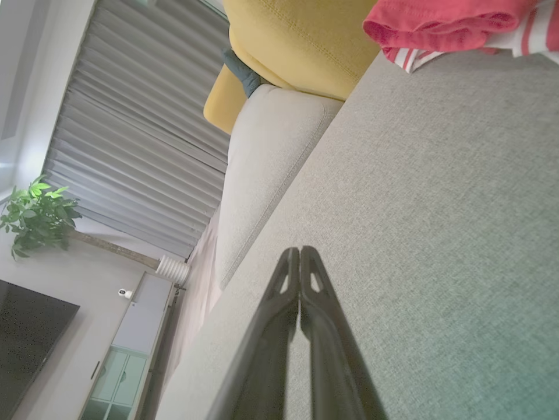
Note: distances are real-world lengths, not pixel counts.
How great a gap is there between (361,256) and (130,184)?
4211mm

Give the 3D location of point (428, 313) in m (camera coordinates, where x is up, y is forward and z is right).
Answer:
(-0.055, 0.143, 0.079)

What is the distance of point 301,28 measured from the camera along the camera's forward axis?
49.4 cm

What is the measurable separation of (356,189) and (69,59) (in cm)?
413.2

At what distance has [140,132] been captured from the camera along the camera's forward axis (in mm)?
3685

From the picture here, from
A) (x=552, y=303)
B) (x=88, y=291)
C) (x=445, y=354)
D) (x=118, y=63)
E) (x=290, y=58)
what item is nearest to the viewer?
(x=552, y=303)

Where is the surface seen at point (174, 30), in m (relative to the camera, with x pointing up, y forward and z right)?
(1.966, 3.335, -1.140)

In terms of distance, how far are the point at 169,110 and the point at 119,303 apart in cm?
229.4

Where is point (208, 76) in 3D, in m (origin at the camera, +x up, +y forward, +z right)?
(1.555, 3.540, -0.830)

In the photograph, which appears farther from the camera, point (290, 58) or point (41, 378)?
point (41, 378)

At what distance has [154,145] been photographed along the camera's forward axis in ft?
12.337

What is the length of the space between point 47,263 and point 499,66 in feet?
12.648

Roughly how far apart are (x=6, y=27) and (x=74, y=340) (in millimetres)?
2801

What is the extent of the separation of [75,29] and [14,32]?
1.902 feet

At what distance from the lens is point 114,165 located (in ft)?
12.410

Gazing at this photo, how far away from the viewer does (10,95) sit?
10.171 feet

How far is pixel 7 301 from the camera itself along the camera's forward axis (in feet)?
7.981

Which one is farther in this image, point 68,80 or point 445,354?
point 68,80

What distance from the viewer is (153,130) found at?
3700 millimetres

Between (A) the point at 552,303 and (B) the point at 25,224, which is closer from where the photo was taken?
(A) the point at 552,303

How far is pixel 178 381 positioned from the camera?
1.638ft

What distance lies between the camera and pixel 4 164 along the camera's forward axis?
348.0 centimetres

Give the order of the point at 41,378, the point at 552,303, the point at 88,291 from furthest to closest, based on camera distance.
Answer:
the point at 88,291 → the point at 41,378 → the point at 552,303
